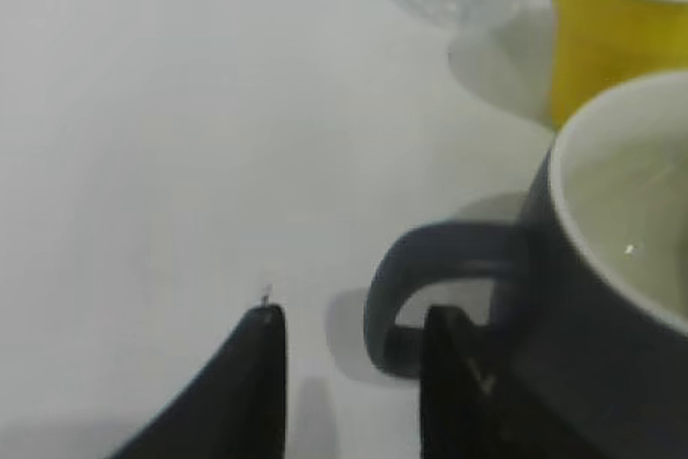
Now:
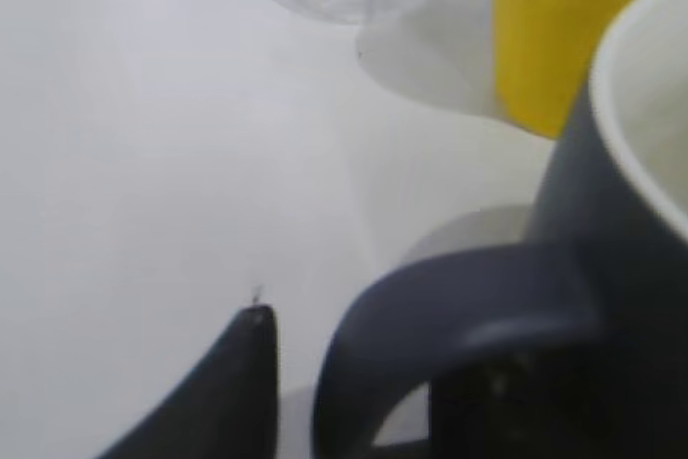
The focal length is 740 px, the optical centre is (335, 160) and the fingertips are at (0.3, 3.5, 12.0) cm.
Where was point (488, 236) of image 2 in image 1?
[496, 214]
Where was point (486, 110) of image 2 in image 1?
[538, 117]
